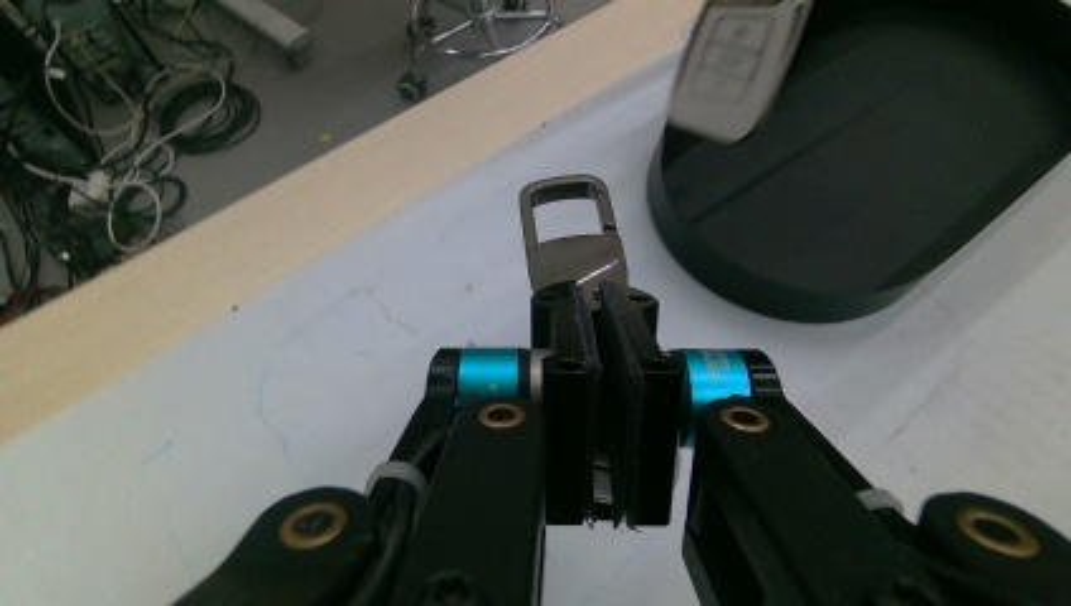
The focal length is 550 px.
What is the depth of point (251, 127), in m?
1.248
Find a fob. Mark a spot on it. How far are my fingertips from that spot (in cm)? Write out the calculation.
Where the fingertips would meet: pixel (582, 339), depth ≈ 11.4 cm
Fob: pixel (748, 31), depth ≈ 23.5 cm
Forward = object depth - fingertip depth = 23.5 - 11.4 = 12.1 cm
Right of the fingertips ≈ 8.2 cm
Down from the fingertips ≈ -12.5 cm
Total distance = √(forward² + right² + down²) = √(12.1² + 8.2² + (-12.5)²) = 19.2 cm
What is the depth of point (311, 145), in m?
1.219
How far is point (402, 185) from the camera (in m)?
0.335
